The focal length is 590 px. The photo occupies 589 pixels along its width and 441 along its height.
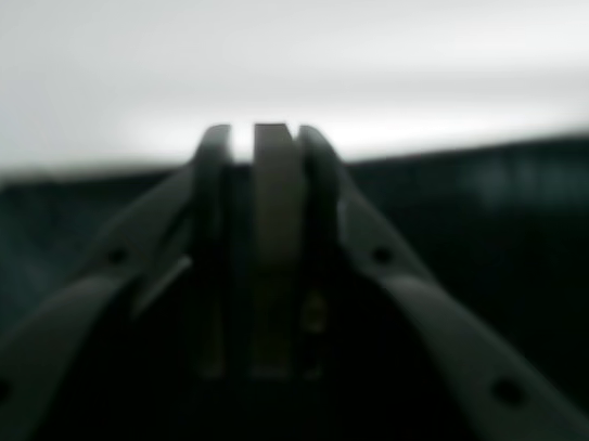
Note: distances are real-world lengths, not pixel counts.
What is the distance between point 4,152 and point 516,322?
0.185m

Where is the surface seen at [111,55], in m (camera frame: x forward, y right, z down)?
(0.221, -0.071, -0.064)

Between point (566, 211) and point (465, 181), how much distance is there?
0.102 ft

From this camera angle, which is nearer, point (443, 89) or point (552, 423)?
point (552, 423)

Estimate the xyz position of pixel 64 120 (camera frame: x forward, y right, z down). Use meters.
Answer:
(0.215, -0.087, -0.038)

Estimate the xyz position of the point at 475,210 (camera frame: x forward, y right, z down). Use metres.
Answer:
(0.187, 0.056, -0.003)

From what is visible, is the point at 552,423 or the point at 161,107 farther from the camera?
the point at 161,107

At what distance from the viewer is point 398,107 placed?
21.0cm

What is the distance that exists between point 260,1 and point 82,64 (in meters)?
0.073

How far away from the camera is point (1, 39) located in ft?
0.738

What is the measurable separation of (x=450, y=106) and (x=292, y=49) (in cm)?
6.1

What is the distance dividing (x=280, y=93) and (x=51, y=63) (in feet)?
0.298

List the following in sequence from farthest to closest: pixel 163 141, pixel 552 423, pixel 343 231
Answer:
pixel 163 141 > pixel 343 231 > pixel 552 423

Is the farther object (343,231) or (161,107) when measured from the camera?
(161,107)

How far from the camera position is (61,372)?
63 millimetres

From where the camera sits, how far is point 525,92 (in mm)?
210

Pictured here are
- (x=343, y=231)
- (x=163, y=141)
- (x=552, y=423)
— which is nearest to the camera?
(x=552, y=423)

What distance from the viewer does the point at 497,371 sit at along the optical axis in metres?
0.067

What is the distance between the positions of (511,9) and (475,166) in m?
0.069

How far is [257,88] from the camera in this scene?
215 mm

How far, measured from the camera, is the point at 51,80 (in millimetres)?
220

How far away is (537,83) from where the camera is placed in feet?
0.692

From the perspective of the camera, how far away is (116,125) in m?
0.214
